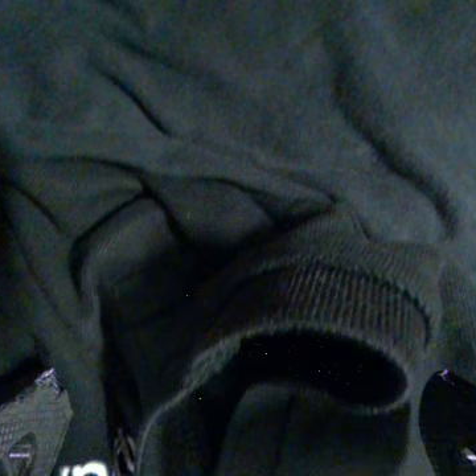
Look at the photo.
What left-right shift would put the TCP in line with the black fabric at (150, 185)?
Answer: left by 0.025 metres
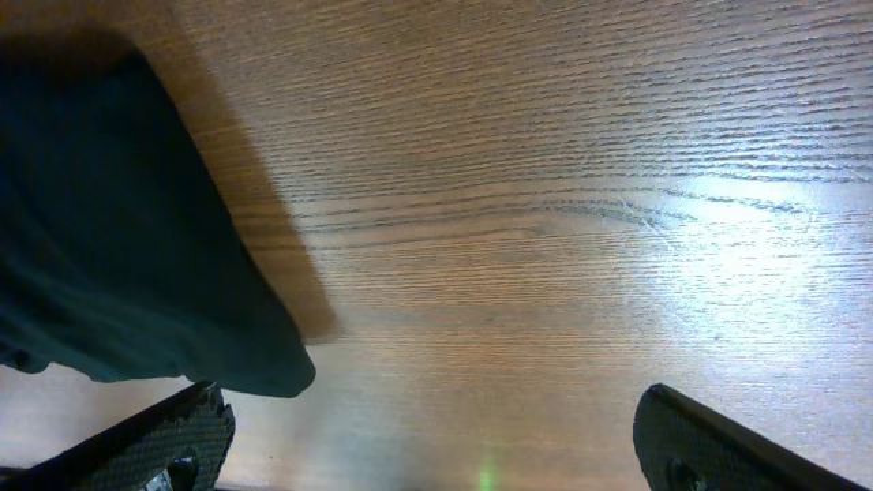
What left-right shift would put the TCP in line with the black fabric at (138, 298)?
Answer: left by 0.151 metres
